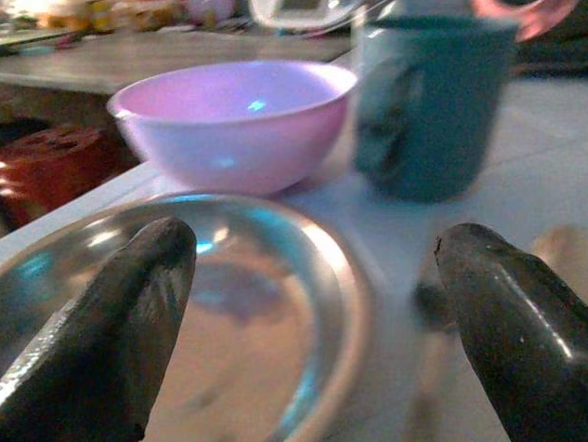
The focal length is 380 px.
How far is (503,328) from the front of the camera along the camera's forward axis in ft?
0.231

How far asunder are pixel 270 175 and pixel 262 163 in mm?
10

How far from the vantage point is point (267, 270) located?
155 millimetres

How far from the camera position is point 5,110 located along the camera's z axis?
2.553ft

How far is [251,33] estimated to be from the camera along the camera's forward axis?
79.3 centimetres

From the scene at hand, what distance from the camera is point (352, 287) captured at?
0.402ft

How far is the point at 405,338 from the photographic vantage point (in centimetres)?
13.1

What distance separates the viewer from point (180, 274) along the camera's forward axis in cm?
8.4

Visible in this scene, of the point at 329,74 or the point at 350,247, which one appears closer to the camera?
the point at 350,247

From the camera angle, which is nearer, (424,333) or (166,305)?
(166,305)

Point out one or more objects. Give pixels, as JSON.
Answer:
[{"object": "lilac bowl", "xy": [238, 118]}]

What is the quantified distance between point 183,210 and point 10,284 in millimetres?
70

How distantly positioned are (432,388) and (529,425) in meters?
0.051

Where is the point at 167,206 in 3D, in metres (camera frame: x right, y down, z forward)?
(-0.058, -0.007, 0.173)

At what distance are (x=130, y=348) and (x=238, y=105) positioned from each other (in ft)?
0.737

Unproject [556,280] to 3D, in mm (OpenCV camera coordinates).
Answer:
(47, 11, 68)

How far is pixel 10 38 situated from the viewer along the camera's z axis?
0.831 m
